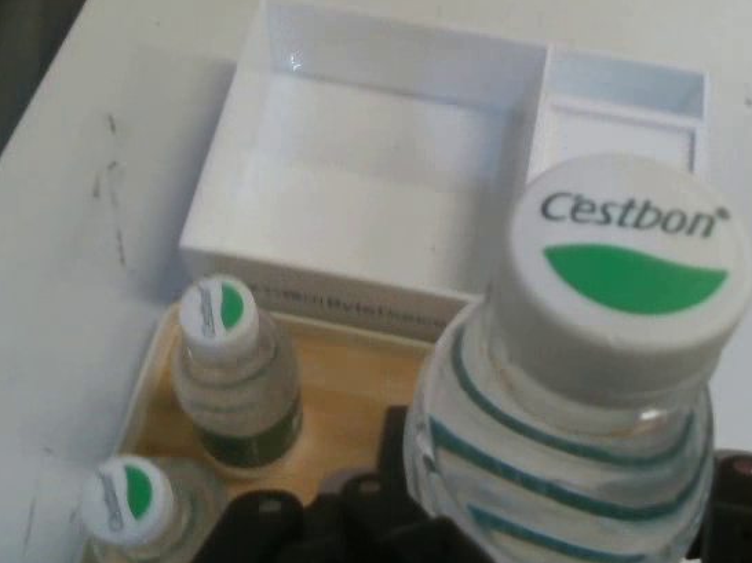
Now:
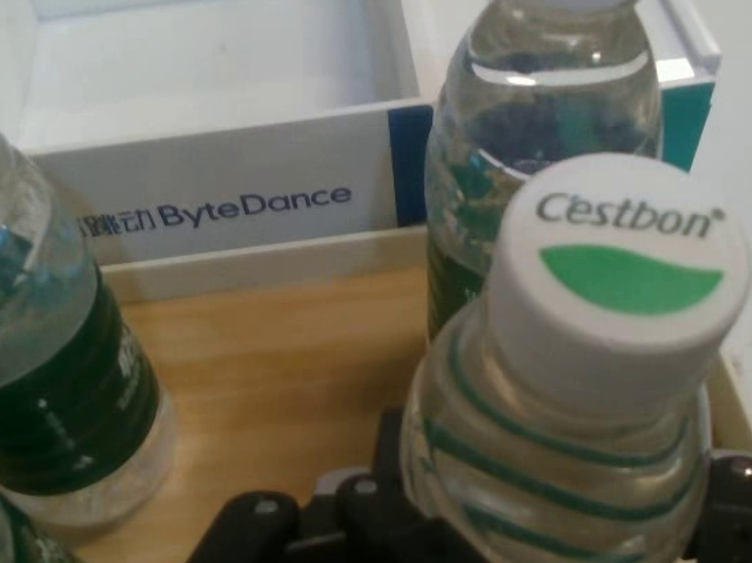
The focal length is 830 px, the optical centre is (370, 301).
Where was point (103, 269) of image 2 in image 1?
[281, 312]
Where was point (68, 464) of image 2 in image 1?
[249, 461]
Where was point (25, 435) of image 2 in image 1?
[237, 450]
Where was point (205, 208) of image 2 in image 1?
[356, 306]
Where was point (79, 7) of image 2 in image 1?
[303, 69]
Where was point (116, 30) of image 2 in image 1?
[325, 99]
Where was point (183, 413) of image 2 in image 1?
[306, 422]
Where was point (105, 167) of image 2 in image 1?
[307, 276]
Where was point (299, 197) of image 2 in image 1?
[415, 318]
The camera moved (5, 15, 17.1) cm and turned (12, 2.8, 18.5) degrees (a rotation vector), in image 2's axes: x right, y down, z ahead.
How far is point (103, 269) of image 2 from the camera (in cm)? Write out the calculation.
Same point in image 1: (281, 312)
Lens distortion: small
Without the rotation = (281, 312) rotated by (-12, -2.8, -18.5) degrees = (274, 522)
Disparity in y = 522 − 269 = 253 px
Pixels from centre = 522 − 301 = 221 px
Depth = (focal length × move down − pixels from centre × move ahead) / disparity = (830 × 15 − 221 × 17.1) / 253 = (12450 − 3779.1) / 253 = 8670.9 / 253 = 34.3 cm
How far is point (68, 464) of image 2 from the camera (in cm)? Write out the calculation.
Same point in image 1: (249, 461)
Lens distortion: small
Without the rotation = (249, 461) rotated by (-12, -2.8, -18.5) degrees = (289, 691)
Disparity in y = 691 − 464 = 227 px
Pixels from centre = 691 − 301 = 390 px
Depth = (focal length × move down − pixels from centre × move ahead) / disparity = (830 × 15 − 390 × 17.1) / 227 = (12450 − 6669) / 227 = 5781 / 227 = 25.5 cm
